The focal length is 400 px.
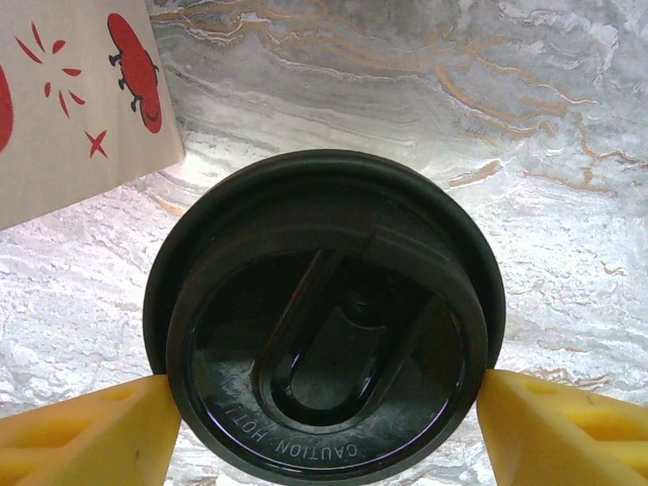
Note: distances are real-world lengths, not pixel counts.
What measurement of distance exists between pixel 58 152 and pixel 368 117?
11.7cm

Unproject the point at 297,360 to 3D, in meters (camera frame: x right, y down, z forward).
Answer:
(-0.006, 0.024, 0.082)

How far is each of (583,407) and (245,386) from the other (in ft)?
0.217

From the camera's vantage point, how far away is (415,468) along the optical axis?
0.235 m

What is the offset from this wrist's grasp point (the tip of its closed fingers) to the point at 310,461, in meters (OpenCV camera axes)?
(-0.005, 0.017, 0.001)

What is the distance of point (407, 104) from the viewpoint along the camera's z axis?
168mm

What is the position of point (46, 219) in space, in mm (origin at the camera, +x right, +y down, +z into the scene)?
(-127, -11, 178)

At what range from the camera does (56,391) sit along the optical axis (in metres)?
0.209

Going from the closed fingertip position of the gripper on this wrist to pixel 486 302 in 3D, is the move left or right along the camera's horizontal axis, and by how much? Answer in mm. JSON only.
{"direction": "right", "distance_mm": 36}

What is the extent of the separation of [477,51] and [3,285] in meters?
0.240

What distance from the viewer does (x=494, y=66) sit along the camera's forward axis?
6.46 inches

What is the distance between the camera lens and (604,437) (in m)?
0.071

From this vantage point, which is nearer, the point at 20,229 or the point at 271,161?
the point at 271,161

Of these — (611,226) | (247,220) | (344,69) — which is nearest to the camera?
(247,220)

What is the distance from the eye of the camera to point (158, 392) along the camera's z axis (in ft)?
0.274

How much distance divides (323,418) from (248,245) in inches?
1.71

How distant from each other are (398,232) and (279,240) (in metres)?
0.021

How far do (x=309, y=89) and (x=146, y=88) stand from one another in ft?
0.206

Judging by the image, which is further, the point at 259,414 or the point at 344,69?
the point at 344,69

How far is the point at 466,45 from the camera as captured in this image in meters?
0.161

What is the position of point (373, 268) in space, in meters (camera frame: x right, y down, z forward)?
(0.009, 0.005, 0.075)

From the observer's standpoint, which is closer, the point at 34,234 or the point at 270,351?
the point at 270,351

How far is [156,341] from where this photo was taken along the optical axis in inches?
3.66

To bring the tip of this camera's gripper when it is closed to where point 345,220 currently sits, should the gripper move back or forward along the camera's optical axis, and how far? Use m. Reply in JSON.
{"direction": "back", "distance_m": 0.022}

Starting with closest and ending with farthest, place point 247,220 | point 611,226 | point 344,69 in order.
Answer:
point 247,220, point 344,69, point 611,226

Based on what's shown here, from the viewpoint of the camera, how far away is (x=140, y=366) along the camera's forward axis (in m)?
0.206

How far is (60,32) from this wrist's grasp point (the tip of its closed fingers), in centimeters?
10.9
